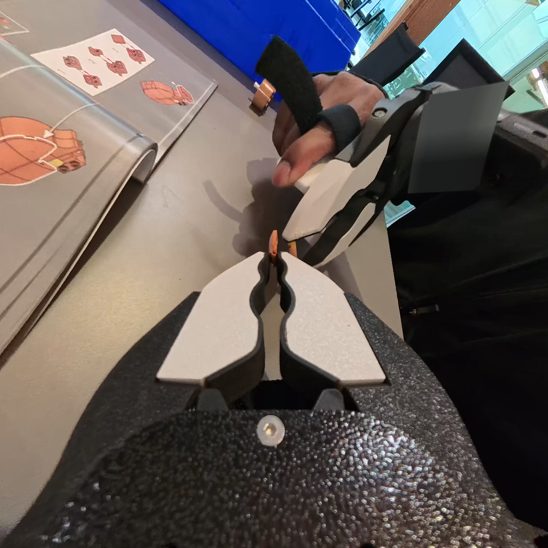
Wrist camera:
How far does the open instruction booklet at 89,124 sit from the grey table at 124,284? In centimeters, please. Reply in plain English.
From the grey table at 124,284 to the open instruction booklet at 89,124 it is 8.4 cm.
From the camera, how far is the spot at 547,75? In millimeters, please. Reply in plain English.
Looking through the camera, the spot at 547,75 is about 3287 mm away.
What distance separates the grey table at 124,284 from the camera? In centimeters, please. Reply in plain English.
The grey table at 124,284 lies at roughly 13.2 cm from the camera.
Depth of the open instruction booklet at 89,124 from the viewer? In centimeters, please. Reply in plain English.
In camera coordinates, the open instruction booklet at 89,124 has a depth of 11.7 cm.
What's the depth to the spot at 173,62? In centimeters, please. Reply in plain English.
The spot at 173,62 lies at roughly 23.9 cm from the camera.
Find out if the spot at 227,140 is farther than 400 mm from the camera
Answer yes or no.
no
